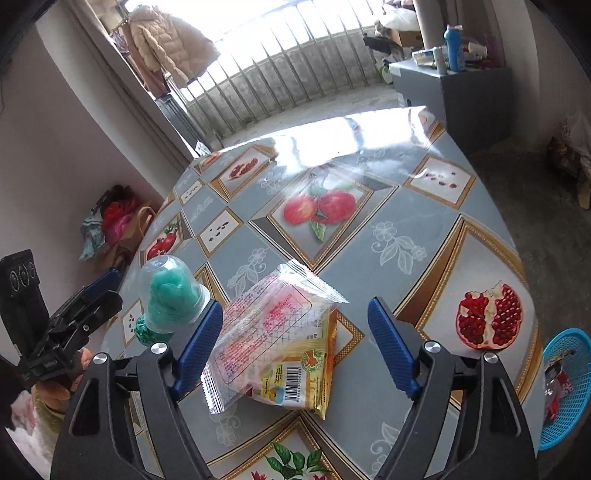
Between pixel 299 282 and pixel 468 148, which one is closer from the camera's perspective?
pixel 299 282

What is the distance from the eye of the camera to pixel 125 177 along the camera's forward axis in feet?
3.232

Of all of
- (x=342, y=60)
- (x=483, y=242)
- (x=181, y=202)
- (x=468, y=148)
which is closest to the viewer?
(x=483, y=242)

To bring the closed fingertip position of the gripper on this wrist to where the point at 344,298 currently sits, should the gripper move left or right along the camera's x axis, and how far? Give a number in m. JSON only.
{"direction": "right", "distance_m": 0.037}

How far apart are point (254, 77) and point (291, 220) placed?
84.86 inches

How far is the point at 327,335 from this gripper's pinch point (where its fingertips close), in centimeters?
4.0

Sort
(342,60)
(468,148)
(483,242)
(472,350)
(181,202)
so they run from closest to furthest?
(472,350) < (483,242) < (181,202) < (468,148) < (342,60)

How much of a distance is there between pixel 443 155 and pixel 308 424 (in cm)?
30.0

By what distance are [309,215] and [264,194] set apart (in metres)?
0.093

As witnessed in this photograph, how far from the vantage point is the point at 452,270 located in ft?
0.472

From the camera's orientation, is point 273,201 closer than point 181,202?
Yes

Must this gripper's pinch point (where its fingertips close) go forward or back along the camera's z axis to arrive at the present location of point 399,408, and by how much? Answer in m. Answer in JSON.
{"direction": "back", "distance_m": 0.022}

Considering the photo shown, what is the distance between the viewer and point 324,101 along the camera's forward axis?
1.739 meters

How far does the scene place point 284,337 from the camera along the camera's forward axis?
152 mm

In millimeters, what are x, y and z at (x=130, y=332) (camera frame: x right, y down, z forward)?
(-254, 137, 269)

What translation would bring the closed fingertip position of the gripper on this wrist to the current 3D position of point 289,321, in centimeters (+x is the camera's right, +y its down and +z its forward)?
(-0.4, 1.9, 2.9)

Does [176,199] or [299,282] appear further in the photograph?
[176,199]

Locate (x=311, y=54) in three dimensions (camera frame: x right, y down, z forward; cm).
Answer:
(17.0, -169.1, 149.5)

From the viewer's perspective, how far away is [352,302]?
16.9cm

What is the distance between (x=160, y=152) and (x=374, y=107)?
4.775ft

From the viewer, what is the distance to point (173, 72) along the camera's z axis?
1164 mm

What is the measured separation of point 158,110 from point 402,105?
1.269 meters

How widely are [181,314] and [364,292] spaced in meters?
0.176

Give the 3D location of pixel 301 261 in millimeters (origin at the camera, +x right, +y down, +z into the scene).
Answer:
(9, 16, 214)

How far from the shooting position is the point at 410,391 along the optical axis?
58mm

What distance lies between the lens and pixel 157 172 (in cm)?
111.1

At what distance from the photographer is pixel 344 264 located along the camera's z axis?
192 mm
